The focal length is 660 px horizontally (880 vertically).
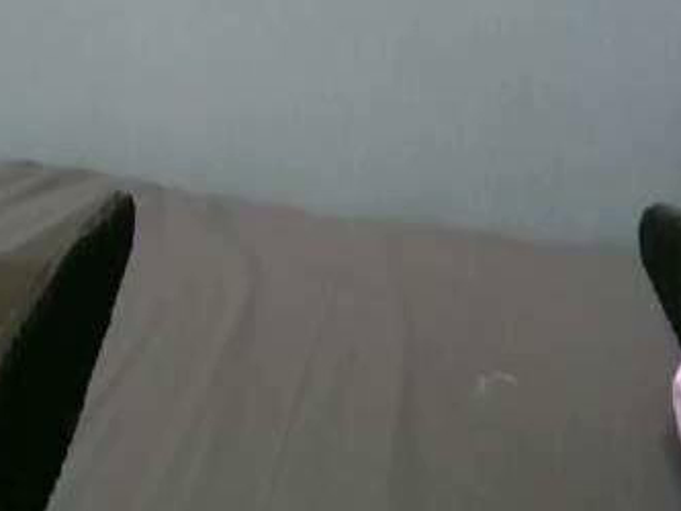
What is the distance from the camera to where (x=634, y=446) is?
1.366 ft

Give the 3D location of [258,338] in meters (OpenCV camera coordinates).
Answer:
(-0.059, 0.044, 0.478)

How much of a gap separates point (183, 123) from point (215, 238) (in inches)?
6.42

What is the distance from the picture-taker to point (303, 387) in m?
0.444

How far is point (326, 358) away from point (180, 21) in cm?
35.1

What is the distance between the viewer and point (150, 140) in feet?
2.357

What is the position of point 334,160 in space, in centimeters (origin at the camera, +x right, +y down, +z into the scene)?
(-0.7, -7.5, 69.3)

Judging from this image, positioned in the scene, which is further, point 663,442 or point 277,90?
point 277,90

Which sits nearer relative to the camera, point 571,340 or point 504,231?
point 571,340

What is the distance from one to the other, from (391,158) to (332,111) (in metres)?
0.071

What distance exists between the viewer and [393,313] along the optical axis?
1.670 ft

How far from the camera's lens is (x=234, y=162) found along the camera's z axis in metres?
0.711

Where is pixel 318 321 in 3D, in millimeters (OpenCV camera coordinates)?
(-17, 37, 495)

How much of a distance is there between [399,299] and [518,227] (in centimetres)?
22.1

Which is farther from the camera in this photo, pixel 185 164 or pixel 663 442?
pixel 185 164

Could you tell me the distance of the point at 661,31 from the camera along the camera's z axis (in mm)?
610

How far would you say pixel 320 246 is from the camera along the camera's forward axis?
58.1cm

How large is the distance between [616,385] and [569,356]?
0.115ft

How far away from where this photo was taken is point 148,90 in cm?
70.2

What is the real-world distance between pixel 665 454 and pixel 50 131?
648 millimetres

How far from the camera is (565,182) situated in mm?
665
